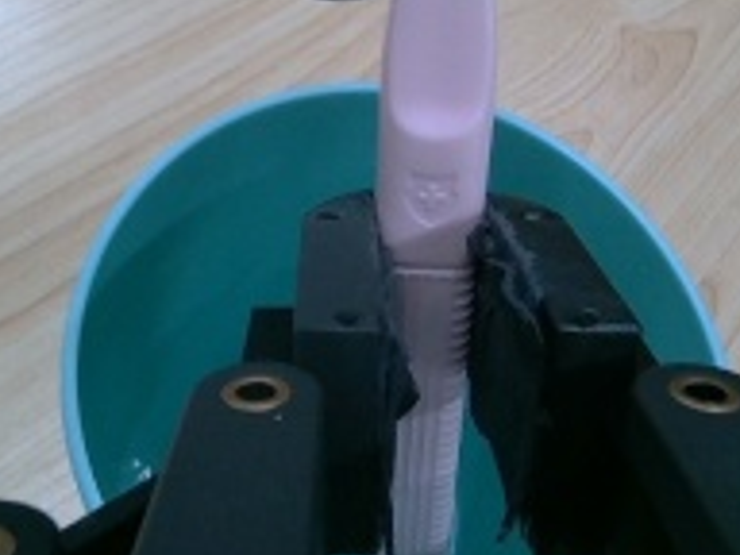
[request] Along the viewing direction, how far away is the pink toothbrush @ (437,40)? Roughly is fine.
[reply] 10 centimeters
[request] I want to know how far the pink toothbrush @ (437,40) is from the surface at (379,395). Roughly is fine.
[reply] 4 centimeters
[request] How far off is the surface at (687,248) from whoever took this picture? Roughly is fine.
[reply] 25 centimeters
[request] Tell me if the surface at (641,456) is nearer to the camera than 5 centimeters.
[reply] no
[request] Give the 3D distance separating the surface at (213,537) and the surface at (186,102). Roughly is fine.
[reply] 20 centimeters
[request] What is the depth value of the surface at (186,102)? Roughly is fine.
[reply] 24 centimeters
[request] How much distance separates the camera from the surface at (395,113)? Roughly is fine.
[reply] 10 centimeters
